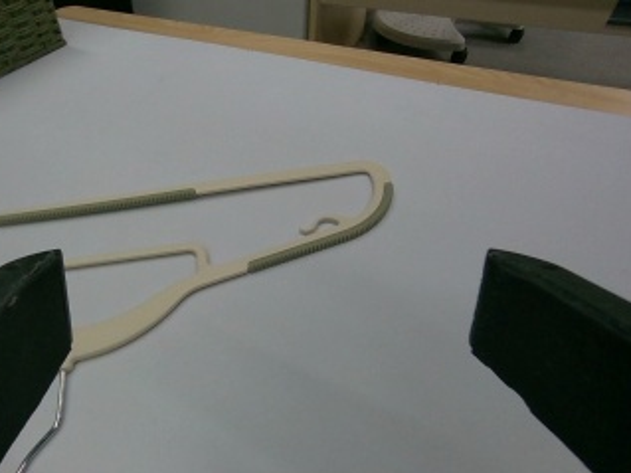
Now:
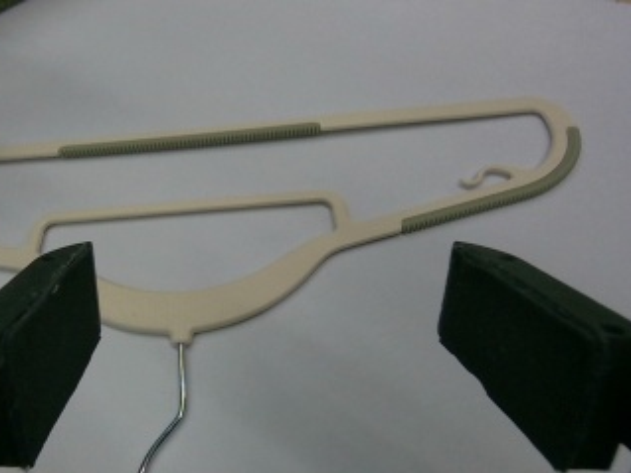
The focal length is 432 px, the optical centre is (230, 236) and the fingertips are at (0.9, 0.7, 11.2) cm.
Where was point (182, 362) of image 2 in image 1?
[63, 385]
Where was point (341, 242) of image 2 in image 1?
[198, 282]
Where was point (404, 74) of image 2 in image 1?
[268, 145]
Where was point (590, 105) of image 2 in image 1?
[406, 165]
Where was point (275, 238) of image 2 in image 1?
[149, 282]
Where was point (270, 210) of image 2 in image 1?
[148, 261]
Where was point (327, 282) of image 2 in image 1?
[188, 315]
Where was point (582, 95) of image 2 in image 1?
[401, 157]
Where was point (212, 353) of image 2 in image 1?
[88, 377]
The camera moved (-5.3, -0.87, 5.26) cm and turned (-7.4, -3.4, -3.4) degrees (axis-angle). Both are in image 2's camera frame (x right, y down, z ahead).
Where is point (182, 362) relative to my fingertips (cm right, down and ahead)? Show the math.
Same point in image 1: (63, 385)
Lens distortion: small
Without the rotation = (63, 385) rotated by (7.4, 3.4, 3.4) degrees = (90, 314)
Parallax in x = 90 - 182 = -92 px
Pixels from centre = 90 - 230 = -140 px
Depth = (focal length * move right - pixels from centre * move ahead) / parallax = (432 * (-5.3) - (-140) * 5.26) / (-92) = (-2289.6 - (-736.4)) / (-92) = -1553.2 / (-92) = 16.9 cm
Right of the camera = (x - centre x) * depth / focal length = (182 - 230) * 16.9 / 432 = -1.9 cm
Down from the camera = (y - centre y) * depth / focal length = (362 - 236) * 16.9 / 432 = 4.9 cm
From the fingertips = (right, down, depth) - fingertips = (-1.9, 4.9, 16.9) - (0.9, 0.7, 11.2) = (-2.8, 4.2, 5.7) cm
If I closed now, would that point be between the fingertips? no
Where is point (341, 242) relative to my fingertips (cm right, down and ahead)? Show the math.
Same point in image 1: (198, 282)
Lens distortion: small
Without the rotation = (198, 282) rotated by (7.4, 3.4, 3.4) degrees = (223, 225)
Parallax in x = 223 - 341 = -118 px
Pixels from centre = 223 - 230 = -7 px
Depth = (focal length * move right - pixels from centre * move ahead) / parallax = (432 * (-5.3) - (-7) * 5.26) / (-118) = (-2289.6 - (-36.82)) / (-118) = -2252.78 / (-118) = 19.1 cm
Right of the camera = (x - centre x) * depth / focal length = (341 - 230) * 19.1 / 432 = 4.9 cm
Down from the camera = (y - centre y) * depth / focal length = (242 - 236) * 19.1 / 432 = 0.3 cm
From the fingertips = (right, down, depth) - fingertips = (4.9, 0.3, 19.1) - (0.9, 0.7, 11.2) = (4.0, -0.4, 7.9) cm
If I closed now, would that point be between the fingertips? no
